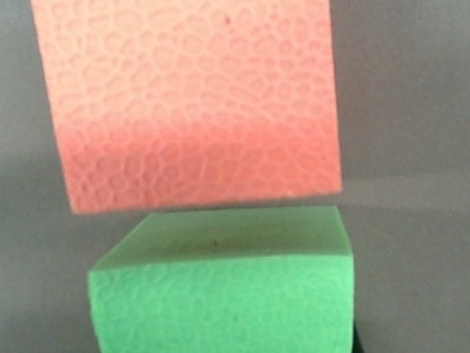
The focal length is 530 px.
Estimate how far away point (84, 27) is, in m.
0.10
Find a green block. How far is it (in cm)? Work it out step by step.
Location: (222, 307)
Edges: (99, 341), (351, 341)
Size in pixels = 351 − 99 = 252 px
Real size ≈ 5.5 cm
Distance from the camera = focal length × real size ÷ size in pixels = 530 × 5.5 ÷ 252 = 11.6 cm
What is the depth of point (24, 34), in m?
0.16
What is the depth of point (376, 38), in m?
0.16
